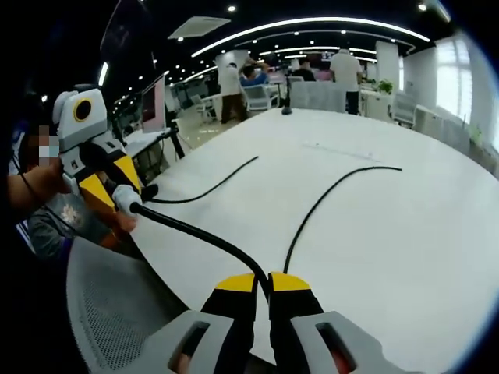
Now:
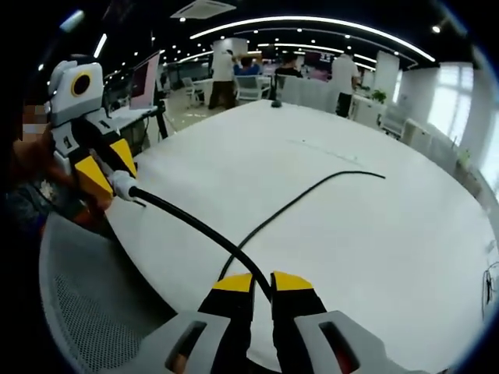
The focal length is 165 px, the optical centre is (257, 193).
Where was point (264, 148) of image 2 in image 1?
[279, 156]
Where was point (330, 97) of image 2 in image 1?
[339, 96]
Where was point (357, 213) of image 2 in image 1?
[377, 210]
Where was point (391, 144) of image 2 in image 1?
[404, 135]
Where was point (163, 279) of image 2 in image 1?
[188, 291]
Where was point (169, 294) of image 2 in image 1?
[194, 305]
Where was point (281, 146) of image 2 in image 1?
[296, 152]
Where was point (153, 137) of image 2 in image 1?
[170, 158]
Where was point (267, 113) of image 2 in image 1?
[278, 121]
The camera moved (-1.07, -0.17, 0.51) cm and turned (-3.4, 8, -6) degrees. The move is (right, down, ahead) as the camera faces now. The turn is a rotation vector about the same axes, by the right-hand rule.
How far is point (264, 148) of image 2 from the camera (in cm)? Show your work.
In image 1: (279, 156)
Lens distortion: small
With the camera's turn undone = (279, 156) rotated by (3.4, -8, 6) degrees = (260, 147)
Parallax in x = 260 - 264 = -4 px, too small to triangulate
Depth ~ 51.7 cm
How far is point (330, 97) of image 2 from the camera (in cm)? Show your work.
In image 1: (339, 96)
Lens distortion: too large to triangulate
Depth ~ 98.6 cm
